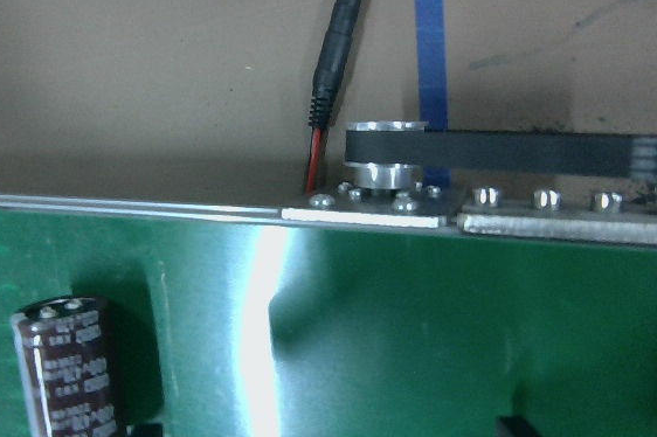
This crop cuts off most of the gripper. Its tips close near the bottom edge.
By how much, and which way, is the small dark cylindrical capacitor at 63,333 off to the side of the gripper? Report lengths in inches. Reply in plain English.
About 3.2 in left, I think.
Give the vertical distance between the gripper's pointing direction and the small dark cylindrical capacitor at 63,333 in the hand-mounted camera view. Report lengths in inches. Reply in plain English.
1.0 in up relative to the gripper axis.
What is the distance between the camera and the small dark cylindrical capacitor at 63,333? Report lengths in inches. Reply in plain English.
6.7 in or so.
